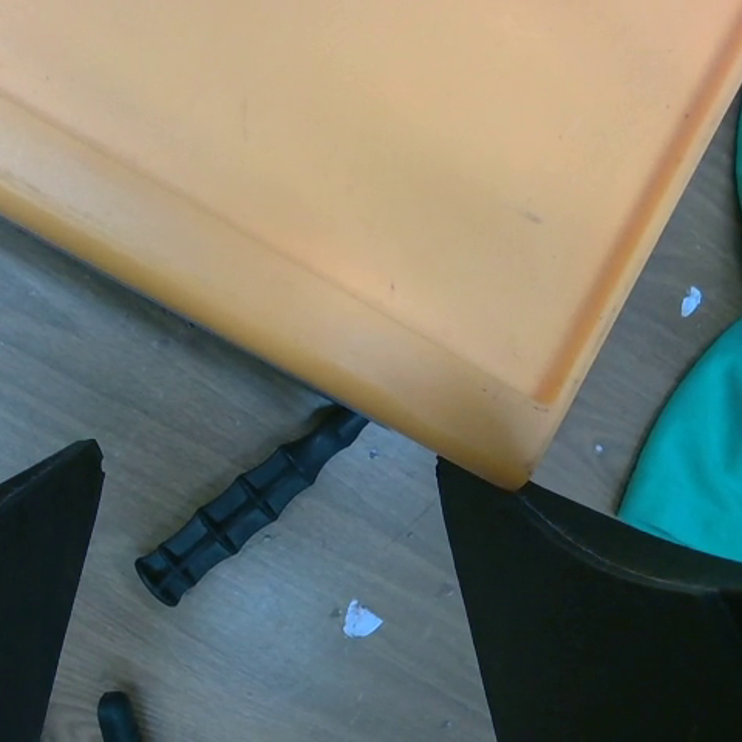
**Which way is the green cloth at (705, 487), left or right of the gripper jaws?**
right

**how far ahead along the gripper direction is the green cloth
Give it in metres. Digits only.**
0.046

